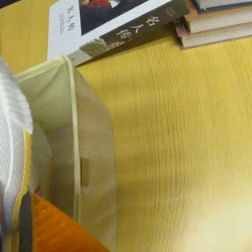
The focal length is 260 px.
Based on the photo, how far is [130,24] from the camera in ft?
1.197

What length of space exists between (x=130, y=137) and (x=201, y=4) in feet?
0.800

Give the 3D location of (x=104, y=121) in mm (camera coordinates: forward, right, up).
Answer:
(349, -29, 6)

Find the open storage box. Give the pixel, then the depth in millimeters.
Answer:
(83, 141), 243 millimeters

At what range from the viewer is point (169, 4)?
328mm

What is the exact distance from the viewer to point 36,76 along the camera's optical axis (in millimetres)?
273

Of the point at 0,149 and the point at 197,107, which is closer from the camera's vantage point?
the point at 0,149

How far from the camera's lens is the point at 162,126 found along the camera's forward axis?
0.397 metres

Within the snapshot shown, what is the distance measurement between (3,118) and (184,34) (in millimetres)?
347

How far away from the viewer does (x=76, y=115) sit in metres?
0.235

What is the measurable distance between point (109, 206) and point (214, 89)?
0.795 feet

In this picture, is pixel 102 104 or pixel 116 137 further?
pixel 116 137

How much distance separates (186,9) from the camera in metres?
0.338

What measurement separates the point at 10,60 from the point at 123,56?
26.9cm

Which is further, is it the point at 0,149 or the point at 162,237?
the point at 162,237

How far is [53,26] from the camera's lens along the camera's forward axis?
0.479 m

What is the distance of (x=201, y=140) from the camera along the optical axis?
0.374 meters

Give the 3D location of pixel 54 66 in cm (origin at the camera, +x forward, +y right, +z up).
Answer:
(26.6, -7.4, 7.4)
